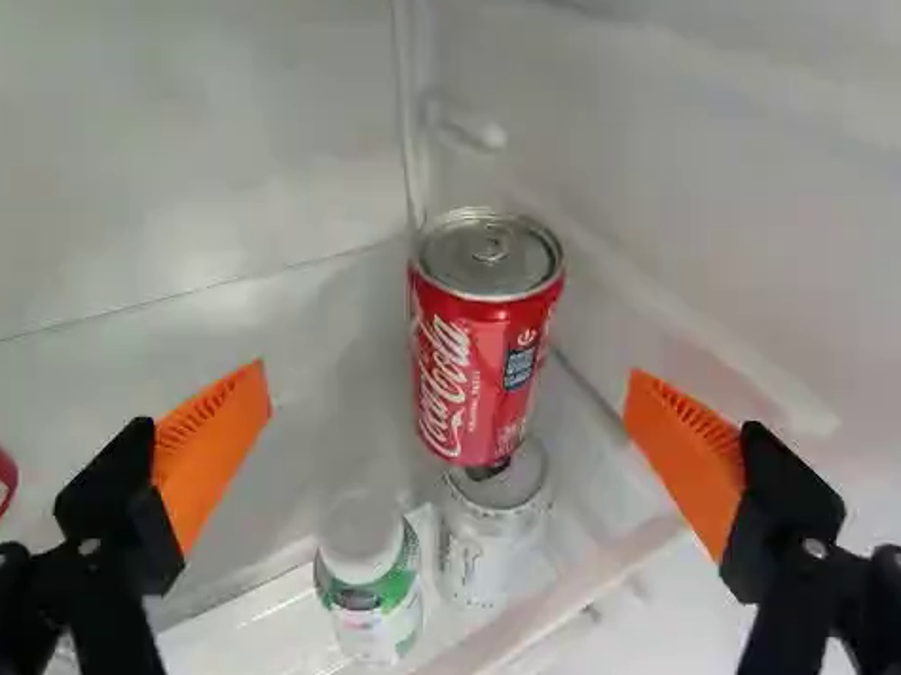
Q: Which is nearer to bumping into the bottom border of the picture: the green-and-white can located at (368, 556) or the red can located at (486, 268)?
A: the green-and-white can
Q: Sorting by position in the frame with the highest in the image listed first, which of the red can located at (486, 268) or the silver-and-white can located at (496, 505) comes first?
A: the red can
